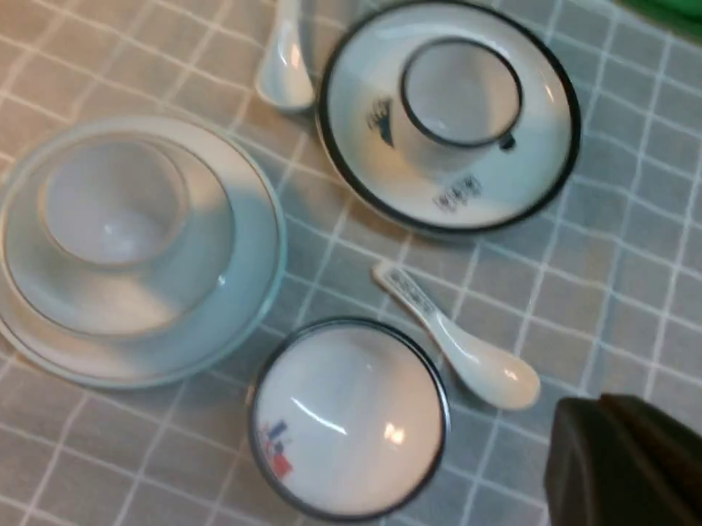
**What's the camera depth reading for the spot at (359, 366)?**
39.2 cm.

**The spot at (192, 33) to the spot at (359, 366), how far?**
26.8 cm.

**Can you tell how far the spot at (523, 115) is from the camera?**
49.6 cm.

